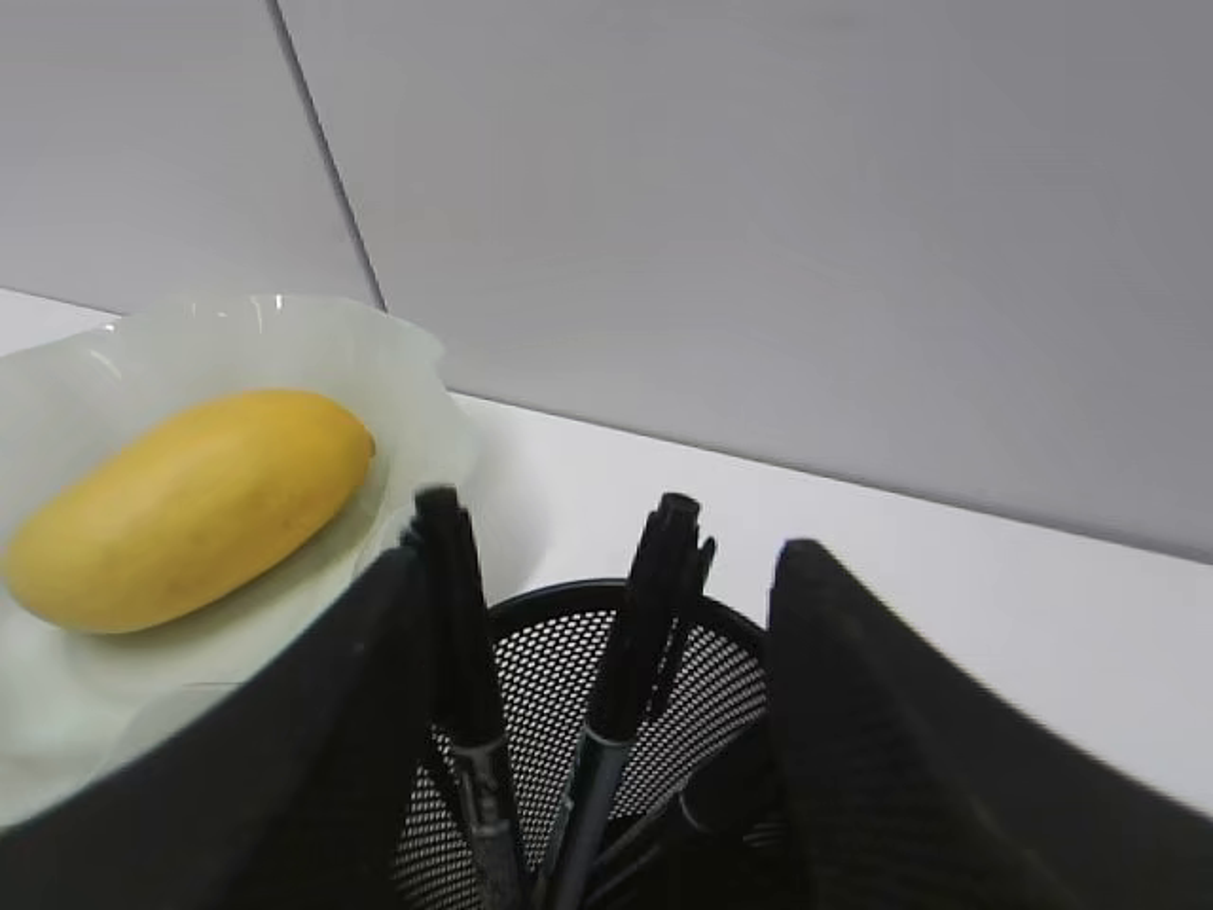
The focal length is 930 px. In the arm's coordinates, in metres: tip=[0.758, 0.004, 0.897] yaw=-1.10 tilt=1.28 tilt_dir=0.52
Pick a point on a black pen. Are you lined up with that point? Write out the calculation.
Black pen: pixel (647, 639)
Going straight down, the gripper lands at: (663, 870)
Offset right in the picture ≈ 0.003 m
Offset up in the picture ≈ 0.022 m
Picture right, in the arm's axes = (cos(yaw), sin(yaw)) = (cos(-1.10), sin(-1.10)) = (0.454, -0.891)
Picture up, in the arm's axes = (-sin(yaw), cos(yaw)) = (0.891, 0.454)
Move = offset right · picture right + offset up · picture up = 0.003 · (0.454, -0.891) + 0.022 · (0.891, 0.454) = (0.021, 0.007) m
New position = tip + move = (0.758, 0.004) + (0.021, 0.007) = (0.779, 0.011) m
Length of the move = √(0.021² + 0.007²) = 0.022 m
Lined up (within 0.02 m)? 0.022 ≥ 0.02, so no
